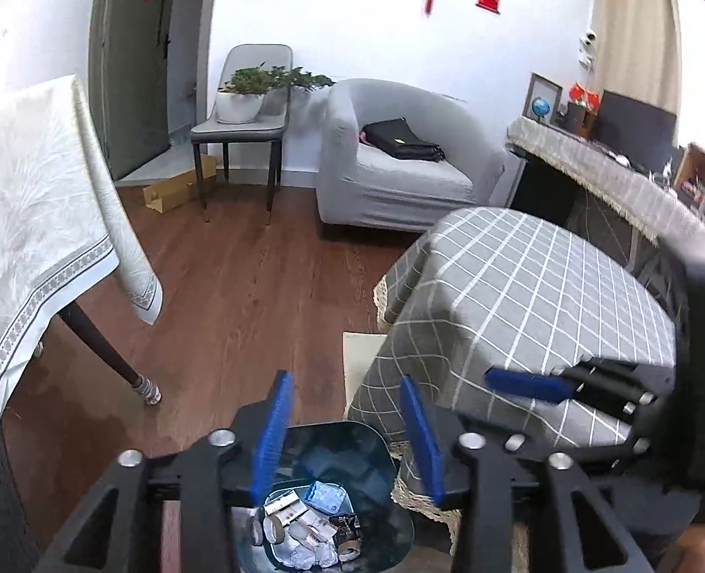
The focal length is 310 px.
I need to know which of pixel column 161, row 399 and pixel column 551, row 414 is farther from the camera. -> pixel column 161, row 399
What's the depth of pixel column 530, row 94 in this frame? Round it. Spell it out. -> fifty-four inches
Quick one: depth of pixel column 228, row 203? Round it. Spell it out. -> fifty-nine inches
Is pixel column 525, row 493 nearer than 4.7 inches to the camera or not? Reply YES or NO. -> YES
I need to know which is nearer the camera, pixel column 125, row 173 or pixel column 553, row 408. -> pixel column 553, row 408
